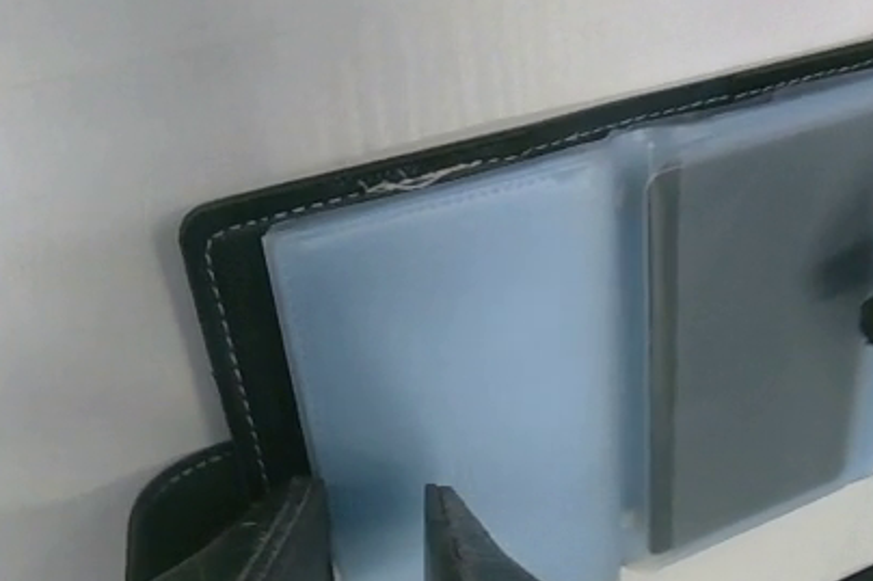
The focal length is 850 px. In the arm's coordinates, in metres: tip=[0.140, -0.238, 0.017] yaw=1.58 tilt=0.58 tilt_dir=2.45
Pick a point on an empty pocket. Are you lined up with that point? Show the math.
Empty pocket: pixel (452, 394)
Where the gripper would land: (369, 492)
Gap right in the image ~ 0.015 m
Gap up in the image ~ 0.017 m
Image right, in the arm's axes = (cos(yaw), sin(yaw)) = (cos(1.58), sin(1.58)) = (-0.009, 1.000)
Image up, in the arm's axes = (-sin(yaw), cos(yaw)) = (-1.000, -0.009)
Move = gap right * image right + gap up * image up = 0.015 * (-0.009, 1.000) + 0.017 * (-1.000, -0.009) = (-0.017, 0.015) m
Target = tip + move = (0.140, -0.238) + (-0.017, 0.015) = (0.123, -0.223) m
Length of the move = sqrt((-0.017)**2 + 0.015**2) = 0.023 m
Lined up (within 0.02 m)? 0.023 >= 0.02, so no
